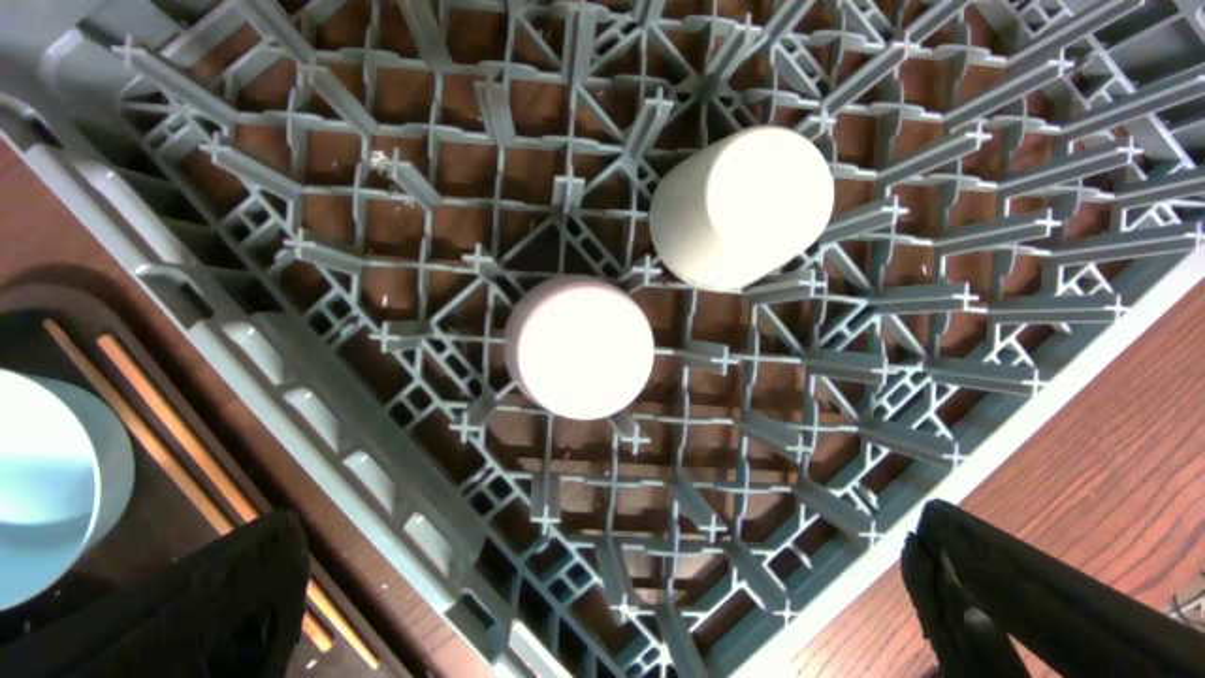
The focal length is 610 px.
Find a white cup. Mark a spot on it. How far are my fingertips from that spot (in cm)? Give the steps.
Where the fingertips would meet: at (595, 560), depth ≈ 9.5 cm
White cup: at (742, 200), depth ≈ 25.8 cm
Ahead = object depth - fingertip depth = 25.8 - 9.5 = 16.3 cm
Right of the fingertips ≈ 6.2 cm
Down from the fingertips ≈ -9.2 cm
Distance = √(ahead² + right² + down²) = √(16.3² + 6.2² + (-9.2)²) = 19.7 cm
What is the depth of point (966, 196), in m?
0.36
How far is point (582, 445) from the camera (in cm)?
35.7
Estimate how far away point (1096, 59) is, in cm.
35.9
